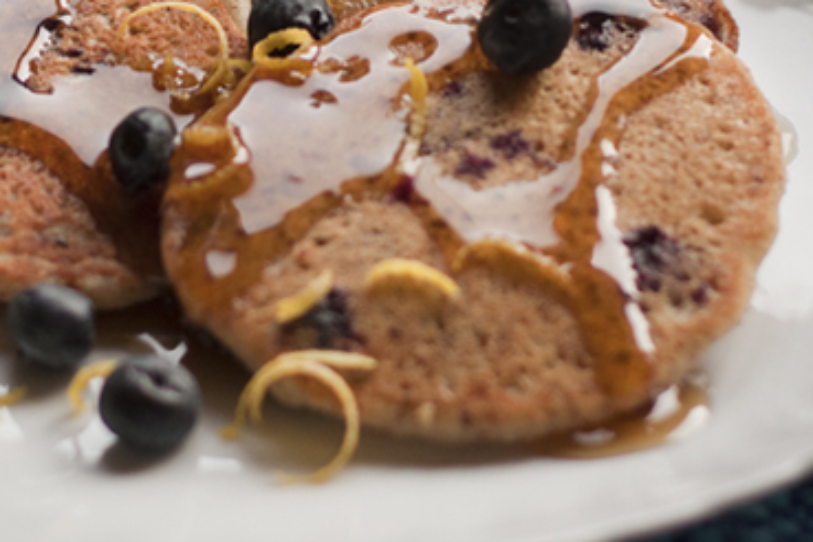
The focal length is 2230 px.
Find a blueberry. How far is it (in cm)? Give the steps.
Pixel: (150, 404)
Edge pixels: (104, 382), (194, 424)
Size in pixels = sqrt((194 - 104)^2 + (424 - 382)^2) = 99 px
Real size ≈ 1.4 cm
Depth = focal length * real size / size in pixels = 2230 * 1.4 / 99 = 31.5 cm
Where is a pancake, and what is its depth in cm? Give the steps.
Pixel: (481, 212)
Edge pixels: (164, 239), (781, 190)
Size in pixels = sqrt((781 - 164)^2 + (239 - 190)^2) = 619 px
Real size ≈ 9.3 cm
Depth = focal length * real size / size in pixels = 2230 * 9.3 / 619 = 33.5 cm
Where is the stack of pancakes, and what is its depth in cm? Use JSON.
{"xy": [309, 139], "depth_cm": 34.5}
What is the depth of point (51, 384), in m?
0.330
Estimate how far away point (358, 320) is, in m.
0.326
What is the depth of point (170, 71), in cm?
36.6
